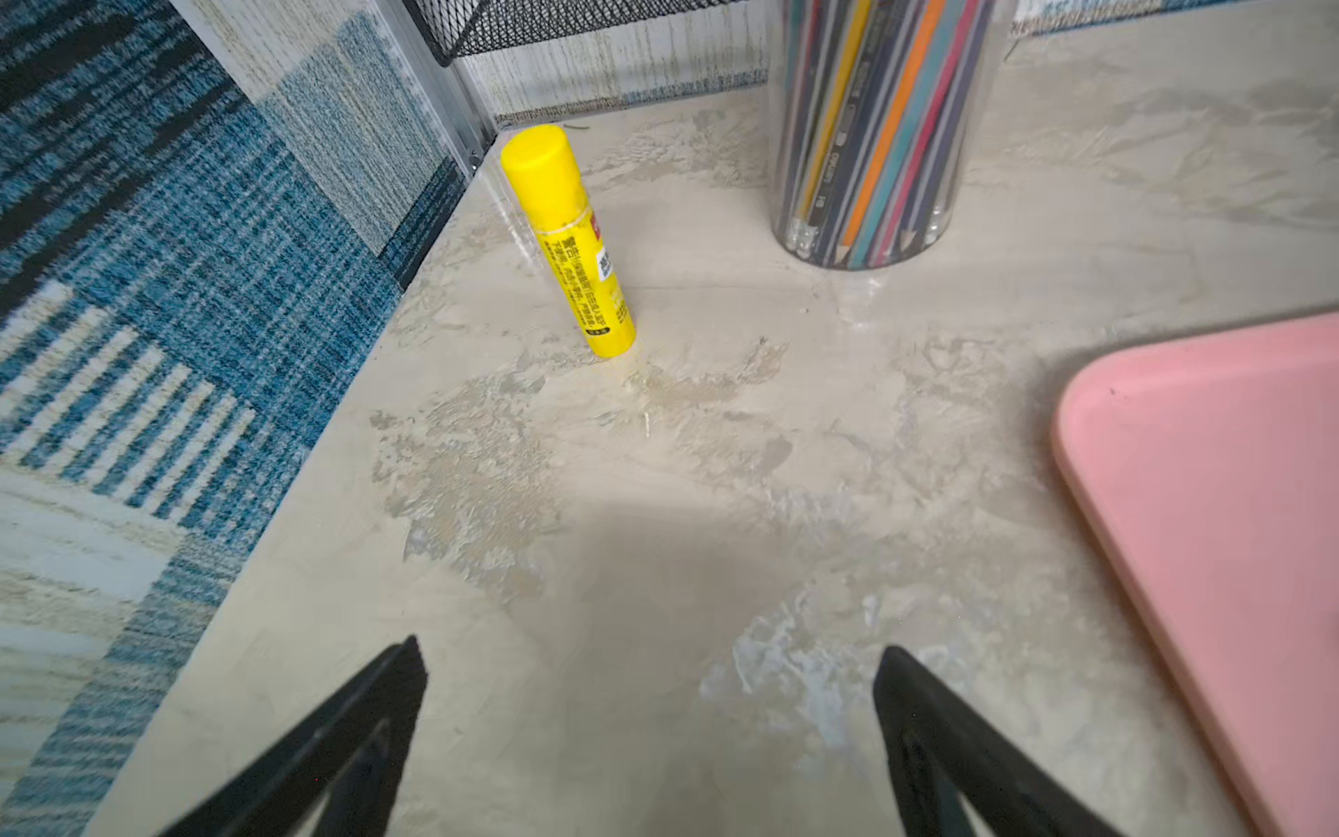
(1) Camera distance of the pencil cup? Tell me briefly.
Solution: The depth is 173 mm.
(2) Camera distance of the yellow glue stick? Tell me briefly.
Solution: The depth is 176 mm.
(3) What is the true length of the yellow glue stick, not its size in pixels? Tell me briefly.
Solution: 96 mm, roughly.
(4) Compared to 10 mm, is the yellow glue stick wider?
Solution: yes
